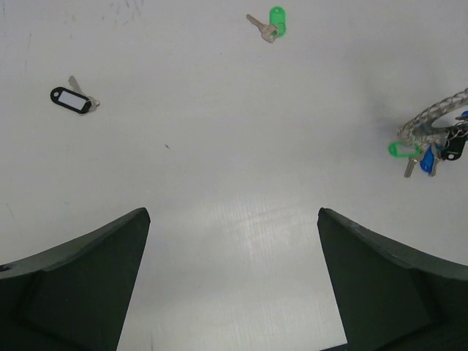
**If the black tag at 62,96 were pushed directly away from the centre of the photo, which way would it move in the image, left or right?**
left

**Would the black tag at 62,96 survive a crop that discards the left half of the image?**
no

